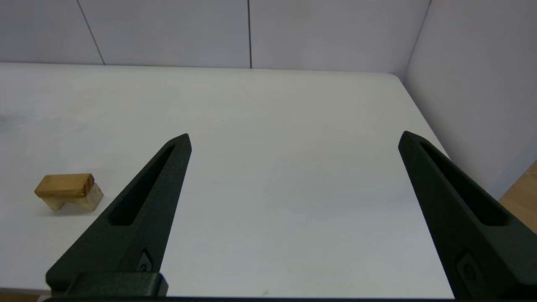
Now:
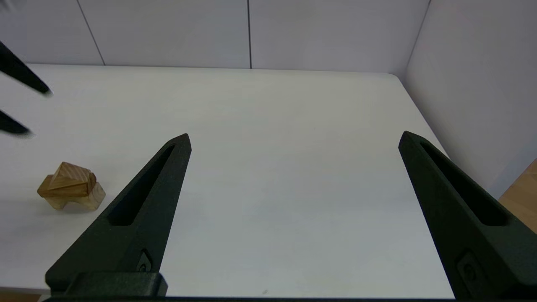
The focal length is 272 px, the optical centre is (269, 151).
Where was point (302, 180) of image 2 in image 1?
[301, 181]
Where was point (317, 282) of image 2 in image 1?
[317, 283]
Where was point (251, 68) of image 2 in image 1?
[251, 67]
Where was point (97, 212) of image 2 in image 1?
[95, 212]
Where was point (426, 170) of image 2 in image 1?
on the gripper
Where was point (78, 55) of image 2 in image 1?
[77, 55]
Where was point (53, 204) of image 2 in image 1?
[50, 205]
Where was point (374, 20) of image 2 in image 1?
[374, 19]
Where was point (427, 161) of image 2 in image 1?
on the gripper
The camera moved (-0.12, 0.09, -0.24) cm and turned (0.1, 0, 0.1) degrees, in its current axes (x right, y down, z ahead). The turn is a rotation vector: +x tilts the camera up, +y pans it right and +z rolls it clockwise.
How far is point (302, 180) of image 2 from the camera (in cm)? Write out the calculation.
Match in image 1: (301, 181)
Lens distortion: small
With the camera's turn undone = (301, 181) rotated by (-0.1, 0, -0.1) degrees = (301, 181)
Shift in x = 301 - 302 = -1 px, too small to triangulate
Depth by eye ≈ 41.5 cm
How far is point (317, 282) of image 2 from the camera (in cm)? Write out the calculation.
Match in image 1: (317, 283)
Lens distortion: small
With the camera's turn undone = (317, 283) rotated by (-0.1, 0, -0.1) degrees = (317, 284)
Shift in y = 284 - 282 = 2 px, too small to triangulate
Depth by eye ≈ 29.7 cm
